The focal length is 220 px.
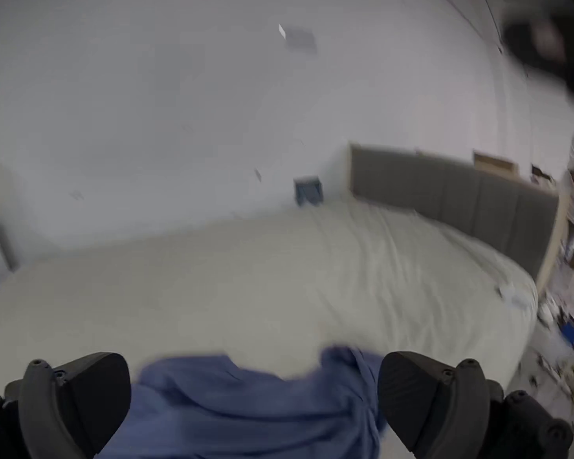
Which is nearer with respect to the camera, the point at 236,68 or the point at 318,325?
the point at 318,325

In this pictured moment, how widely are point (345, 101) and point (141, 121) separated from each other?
1.169 meters

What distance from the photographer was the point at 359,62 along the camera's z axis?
1187mm

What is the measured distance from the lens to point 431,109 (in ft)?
5.019

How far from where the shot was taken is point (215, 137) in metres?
1.031

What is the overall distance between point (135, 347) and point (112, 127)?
1.033 metres

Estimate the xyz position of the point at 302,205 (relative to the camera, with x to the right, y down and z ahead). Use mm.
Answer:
(92, -139, 1314)

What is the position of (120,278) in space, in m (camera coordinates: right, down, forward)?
(-0.606, 0.175, 0.647)

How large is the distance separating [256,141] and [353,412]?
1.170m

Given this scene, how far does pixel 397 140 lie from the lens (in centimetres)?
146.5

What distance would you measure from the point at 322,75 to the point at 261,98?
1.403 ft

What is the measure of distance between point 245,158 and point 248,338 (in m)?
0.926

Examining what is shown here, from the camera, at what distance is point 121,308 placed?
491mm

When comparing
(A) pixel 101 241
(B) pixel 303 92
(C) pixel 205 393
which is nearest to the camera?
(C) pixel 205 393

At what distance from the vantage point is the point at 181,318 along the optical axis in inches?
19.18

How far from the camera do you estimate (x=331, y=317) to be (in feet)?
1.687

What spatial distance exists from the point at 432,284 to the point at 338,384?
1.585 ft

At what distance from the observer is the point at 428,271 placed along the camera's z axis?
0.682 m

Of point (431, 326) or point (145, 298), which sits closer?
point (431, 326)

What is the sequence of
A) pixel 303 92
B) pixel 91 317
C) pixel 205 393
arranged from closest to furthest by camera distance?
1. pixel 205 393
2. pixel 91 317
3. pixel 303 92

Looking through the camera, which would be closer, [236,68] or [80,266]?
[80,266]

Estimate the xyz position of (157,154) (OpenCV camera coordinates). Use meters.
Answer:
(-0.622, -0.385, 0.936)

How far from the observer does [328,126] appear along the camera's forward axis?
125.4cm
